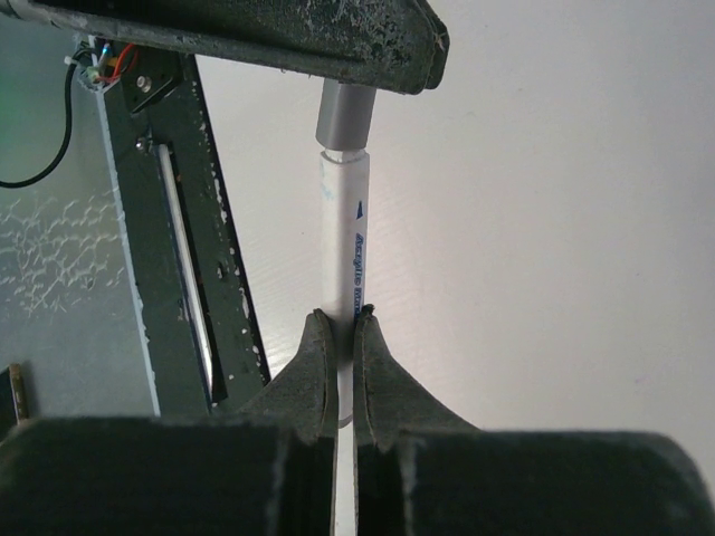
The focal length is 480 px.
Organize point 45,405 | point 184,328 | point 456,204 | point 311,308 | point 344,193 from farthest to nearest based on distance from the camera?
point 45,405, point 184,328, point 311,308, point 456,204, point 344,193

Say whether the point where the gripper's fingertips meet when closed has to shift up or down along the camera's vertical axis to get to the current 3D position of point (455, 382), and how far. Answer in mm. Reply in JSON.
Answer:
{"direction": "down", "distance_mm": 52}

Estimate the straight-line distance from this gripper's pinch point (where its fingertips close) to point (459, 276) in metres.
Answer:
0.16

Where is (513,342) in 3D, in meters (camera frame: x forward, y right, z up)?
(0.275, 0.089, -0.042)

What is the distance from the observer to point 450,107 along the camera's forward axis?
0.984ft

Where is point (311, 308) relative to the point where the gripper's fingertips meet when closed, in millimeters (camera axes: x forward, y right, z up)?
(196, -30, -12)

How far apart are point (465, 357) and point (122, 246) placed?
337 millimetres

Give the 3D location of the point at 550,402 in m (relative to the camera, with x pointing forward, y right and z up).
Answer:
(0.264, 0.106, -0.074)

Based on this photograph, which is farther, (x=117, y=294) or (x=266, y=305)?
(x=117, y=294)

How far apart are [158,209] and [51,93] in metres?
0.24

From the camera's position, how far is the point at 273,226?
14.43 inches

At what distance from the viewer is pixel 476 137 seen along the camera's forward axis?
0.29 meters

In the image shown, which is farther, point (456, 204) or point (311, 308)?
point (311, 308)

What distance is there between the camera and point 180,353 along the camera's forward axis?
0.40m

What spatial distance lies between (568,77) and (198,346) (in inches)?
12.89

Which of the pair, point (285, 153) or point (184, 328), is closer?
point (285, 153)

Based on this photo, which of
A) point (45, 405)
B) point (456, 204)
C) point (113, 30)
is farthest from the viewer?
point (45, 405)

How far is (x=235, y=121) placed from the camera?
0.39 meters

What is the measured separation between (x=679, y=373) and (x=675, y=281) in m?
0.04

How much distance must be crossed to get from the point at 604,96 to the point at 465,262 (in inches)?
4.59

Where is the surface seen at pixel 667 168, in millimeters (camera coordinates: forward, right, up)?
(242, 156, 50)

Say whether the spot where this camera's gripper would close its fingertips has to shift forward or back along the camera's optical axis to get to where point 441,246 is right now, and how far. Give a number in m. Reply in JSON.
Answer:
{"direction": "forward", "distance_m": 0.150}

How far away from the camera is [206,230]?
400 mm

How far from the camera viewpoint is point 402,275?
31.2 centimetres

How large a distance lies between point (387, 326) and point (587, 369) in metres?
0.12

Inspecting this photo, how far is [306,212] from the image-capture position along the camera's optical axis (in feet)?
1.15

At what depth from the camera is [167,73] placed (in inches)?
16.65
